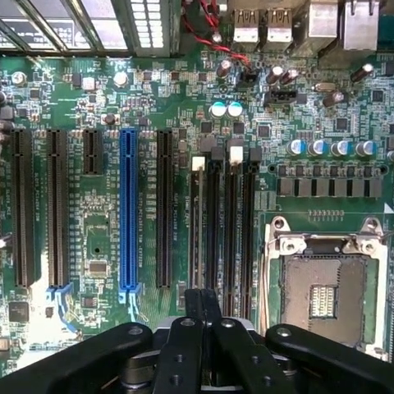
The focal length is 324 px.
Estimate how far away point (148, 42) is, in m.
0.17
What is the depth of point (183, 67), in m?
0.18
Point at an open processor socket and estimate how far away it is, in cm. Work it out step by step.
Location: (321, 289)
Edge pixels: (260, 286), (387, 288)
Span in the image = sqrt((387 - 260)**2 + (288 - 286)**2) = 127 px
Physical span ~ 7.7 cm
Distance = focal length * physical span / span in the image = 324 * 7.7 / 127 = 19.6 cm
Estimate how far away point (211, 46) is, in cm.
18.3
